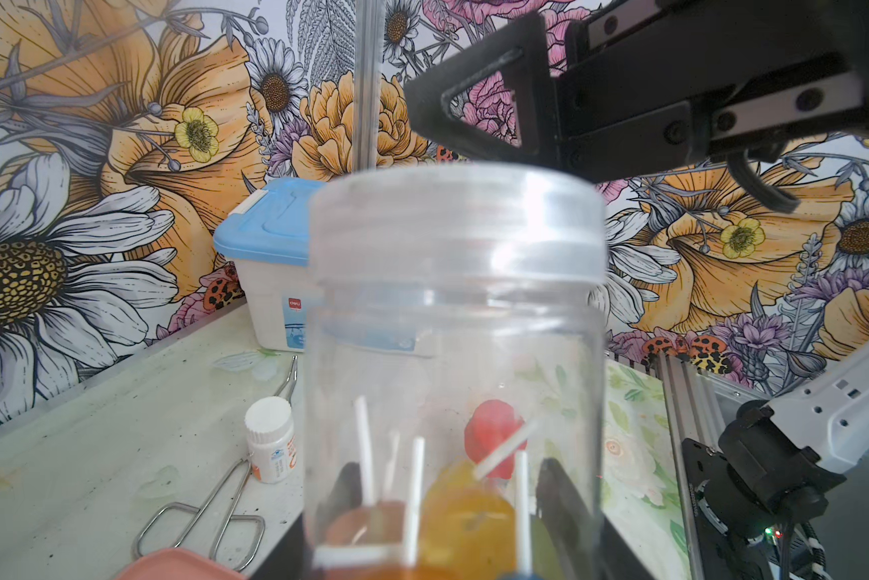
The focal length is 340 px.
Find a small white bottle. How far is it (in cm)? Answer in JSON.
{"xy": [270, 432], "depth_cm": 33.3}
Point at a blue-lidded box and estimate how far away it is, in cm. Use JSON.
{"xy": [264, 231], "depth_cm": 43.2}
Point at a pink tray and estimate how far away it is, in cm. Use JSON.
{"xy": [173, 575], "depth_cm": 29.4}
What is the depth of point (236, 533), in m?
0.329
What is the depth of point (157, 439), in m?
0.386
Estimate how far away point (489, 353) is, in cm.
5.6
